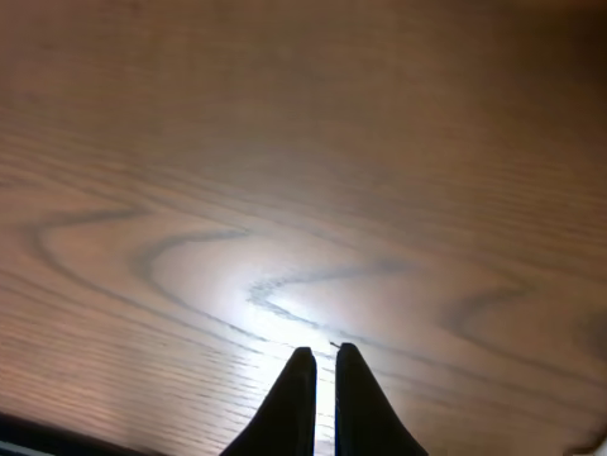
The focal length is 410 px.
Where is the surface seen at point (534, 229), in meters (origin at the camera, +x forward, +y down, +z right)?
(0.265, 0.001, 0.155)

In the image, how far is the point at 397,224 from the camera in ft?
0.923

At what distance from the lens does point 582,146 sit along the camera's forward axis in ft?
0.830

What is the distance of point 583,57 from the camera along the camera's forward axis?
246 mm

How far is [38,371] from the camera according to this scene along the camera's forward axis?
352 millimetres

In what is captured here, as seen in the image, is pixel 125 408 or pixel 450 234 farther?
pixel 125 408

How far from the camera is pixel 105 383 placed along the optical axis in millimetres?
342

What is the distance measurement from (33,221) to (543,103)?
14.99 inches

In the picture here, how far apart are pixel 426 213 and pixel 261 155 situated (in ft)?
0.401

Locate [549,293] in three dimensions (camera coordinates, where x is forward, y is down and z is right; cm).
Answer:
(26.9, 4.4, 16.8)

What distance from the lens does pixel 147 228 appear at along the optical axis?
1.034 feet

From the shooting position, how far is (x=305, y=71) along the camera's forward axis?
278 millimetres

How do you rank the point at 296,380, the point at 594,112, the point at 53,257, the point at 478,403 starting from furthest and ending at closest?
the point at 53,257, the point at 478,403, the point at 594,112, the point at 296,380

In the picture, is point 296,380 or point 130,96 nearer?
point 296,380

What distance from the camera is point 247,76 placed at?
0.936 ft

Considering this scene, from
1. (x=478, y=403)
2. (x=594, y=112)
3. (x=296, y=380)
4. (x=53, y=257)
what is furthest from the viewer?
(x=53, y=257)

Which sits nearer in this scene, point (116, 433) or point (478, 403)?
point (478, 403)

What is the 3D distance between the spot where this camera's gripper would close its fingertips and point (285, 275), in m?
0.207

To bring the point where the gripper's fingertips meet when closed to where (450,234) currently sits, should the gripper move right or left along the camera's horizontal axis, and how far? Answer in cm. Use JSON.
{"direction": "right", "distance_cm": 9.6}

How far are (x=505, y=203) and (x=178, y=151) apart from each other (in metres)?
0.231

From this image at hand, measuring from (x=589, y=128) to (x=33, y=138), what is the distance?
395 mm

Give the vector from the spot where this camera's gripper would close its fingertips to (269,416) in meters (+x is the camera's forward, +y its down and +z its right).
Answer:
(-0.032, -0.006, -0.010)

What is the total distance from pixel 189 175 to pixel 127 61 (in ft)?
0.302

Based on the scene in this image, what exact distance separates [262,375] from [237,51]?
0.237 meters

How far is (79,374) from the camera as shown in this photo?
34.5cm

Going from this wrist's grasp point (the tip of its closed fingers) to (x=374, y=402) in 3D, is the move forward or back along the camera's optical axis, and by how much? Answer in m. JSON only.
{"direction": "back", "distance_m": 0.028}

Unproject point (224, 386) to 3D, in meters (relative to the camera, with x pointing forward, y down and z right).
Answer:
(0.323, 0.123, -0.061)
